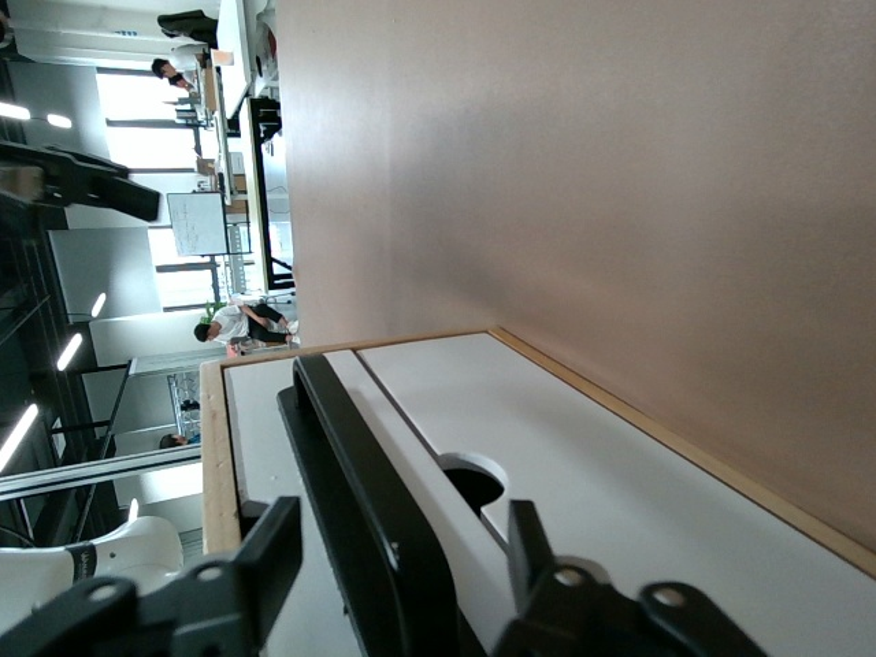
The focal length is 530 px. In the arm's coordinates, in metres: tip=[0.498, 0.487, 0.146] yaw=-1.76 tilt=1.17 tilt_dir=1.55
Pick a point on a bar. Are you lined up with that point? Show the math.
Bar: pixel (363, 479)
Spot straight below the gripper: (733, 432)
Error right in the picture ~ 0.001 m
Error up in the picture ~ 0.020 m (measured in the arm's xy plane; from this camera angle, the point appears below the landing spot)
Picture right, in the arm's axes = (cos(yaw), sin(yaw)) = (cos(-1.76), sin(-1.76)) = (-0.188, -0.982)
Picture up, in the arm's axes = (-sin(yaw), cos(yaw)) = (0.982, -0.188)
Move = error right * picture right + error up * picture up = 0.001 * (-0.188, -0.982) + 0.020 * (0.982, -0.188) = (0.019, -0.005) m
Target = tip + move = (0.498, 0.487) + (0.019, -0.005) = (0.517, 0.482) m
Distance to move = sqrt(0.019**2 + (-0.005)**2) = 0.01965 m
Lined up (within 0.02 m)? 0.01965 < 0.02, so yes
